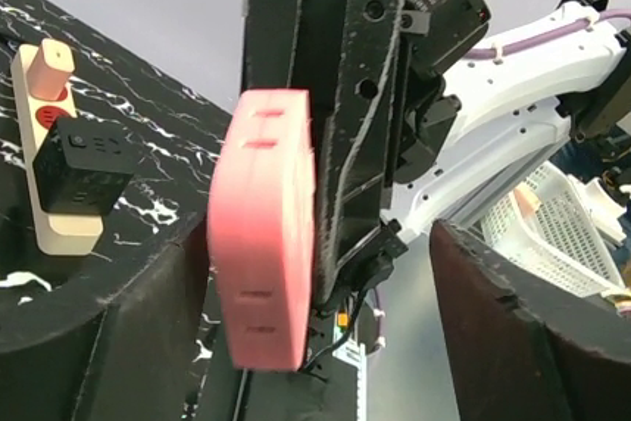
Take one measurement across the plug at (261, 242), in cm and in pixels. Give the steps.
Actual size ≈ 6.9 cm
Endpoints: (261, 90), (261, 370)
Size in pixels = 370 − 90 = 280 px
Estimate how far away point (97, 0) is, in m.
0.78
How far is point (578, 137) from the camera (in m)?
0.53
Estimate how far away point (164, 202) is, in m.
0.61
